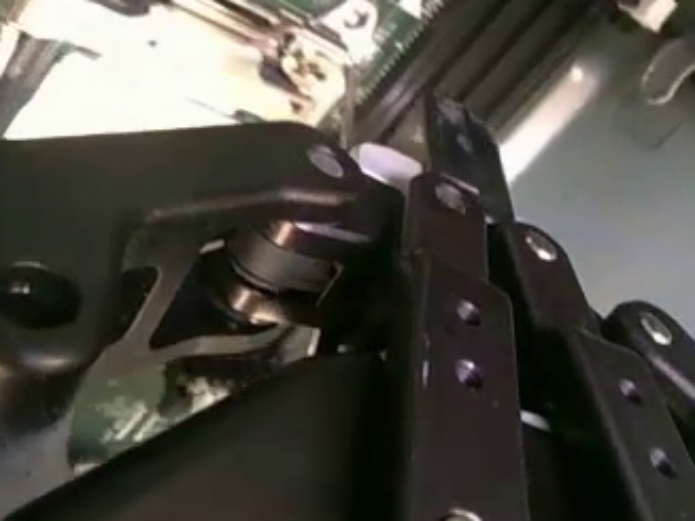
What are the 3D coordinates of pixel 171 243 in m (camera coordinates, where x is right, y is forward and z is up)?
(-0.019, 0.091, 0.002)

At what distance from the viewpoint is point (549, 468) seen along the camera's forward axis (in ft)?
0.28

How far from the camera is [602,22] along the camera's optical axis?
0.20m

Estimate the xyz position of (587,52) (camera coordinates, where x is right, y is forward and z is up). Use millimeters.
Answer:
(60, 203, 52)

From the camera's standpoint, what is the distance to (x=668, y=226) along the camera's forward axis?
0.603 feet

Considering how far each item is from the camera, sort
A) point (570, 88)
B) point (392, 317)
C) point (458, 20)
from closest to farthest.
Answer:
point (392, 317)
point (458, 20)
point (570, 88)

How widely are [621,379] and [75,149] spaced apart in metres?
0.06

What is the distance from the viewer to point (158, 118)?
0.16m

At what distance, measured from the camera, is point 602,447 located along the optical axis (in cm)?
8.1

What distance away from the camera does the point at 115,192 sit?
8.6cm

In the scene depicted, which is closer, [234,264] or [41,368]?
[41,368]

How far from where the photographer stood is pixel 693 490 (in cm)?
8.0

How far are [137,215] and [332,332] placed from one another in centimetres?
3.6

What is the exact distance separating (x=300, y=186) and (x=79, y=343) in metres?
0.04

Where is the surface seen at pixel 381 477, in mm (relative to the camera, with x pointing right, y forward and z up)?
(3, 71, -18)

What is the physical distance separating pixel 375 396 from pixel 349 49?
0.348 feet

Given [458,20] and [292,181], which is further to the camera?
[458,20]

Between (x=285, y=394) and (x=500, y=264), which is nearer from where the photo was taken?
(x=285, y=394)

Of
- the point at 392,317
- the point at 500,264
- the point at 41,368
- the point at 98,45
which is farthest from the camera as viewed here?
the point at 98,45

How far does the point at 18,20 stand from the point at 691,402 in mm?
117

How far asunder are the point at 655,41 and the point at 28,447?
0.550ft

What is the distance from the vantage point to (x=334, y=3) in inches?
6.47

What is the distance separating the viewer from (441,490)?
6.8cm
